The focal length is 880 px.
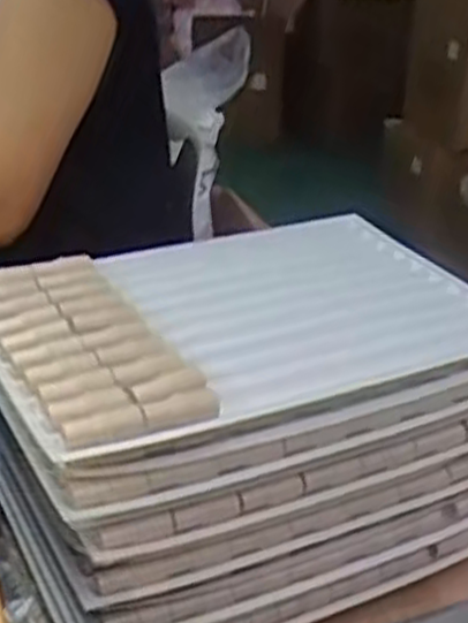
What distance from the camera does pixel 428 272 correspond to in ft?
2.912

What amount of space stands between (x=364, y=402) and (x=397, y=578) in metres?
0.240

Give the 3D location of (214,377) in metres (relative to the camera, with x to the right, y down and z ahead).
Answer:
(-0.015, 0.051, 0.684)

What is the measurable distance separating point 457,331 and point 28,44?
0.491 metres

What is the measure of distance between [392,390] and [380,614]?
0.884 feet

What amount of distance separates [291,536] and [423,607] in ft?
0.727

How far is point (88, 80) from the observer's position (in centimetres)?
92.9

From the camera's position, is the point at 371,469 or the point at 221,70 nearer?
the point at 371,469

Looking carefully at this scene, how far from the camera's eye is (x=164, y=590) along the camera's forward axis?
0.707m

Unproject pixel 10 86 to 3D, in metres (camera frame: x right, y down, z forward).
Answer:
(-0.218, -0.217, 0.903)

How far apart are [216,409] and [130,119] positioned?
0.600 meters

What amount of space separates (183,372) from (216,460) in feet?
0.236

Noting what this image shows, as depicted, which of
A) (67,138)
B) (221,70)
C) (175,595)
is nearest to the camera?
(175,595)

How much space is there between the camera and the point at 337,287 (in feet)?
2.805

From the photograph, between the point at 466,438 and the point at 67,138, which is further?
the point at 67,138

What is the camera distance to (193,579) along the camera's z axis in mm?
716

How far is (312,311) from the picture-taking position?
2.663 ft

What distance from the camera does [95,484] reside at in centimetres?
62.9

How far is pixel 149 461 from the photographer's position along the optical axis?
64.3 cm

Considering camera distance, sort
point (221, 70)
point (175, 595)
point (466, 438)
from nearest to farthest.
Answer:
point (175, 595)
point (466, 438)
point (221, 70)

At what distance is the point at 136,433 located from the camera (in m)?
0.625

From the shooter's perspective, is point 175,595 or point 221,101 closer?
point 175,595

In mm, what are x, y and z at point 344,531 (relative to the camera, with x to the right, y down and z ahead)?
(100, 199, 779)
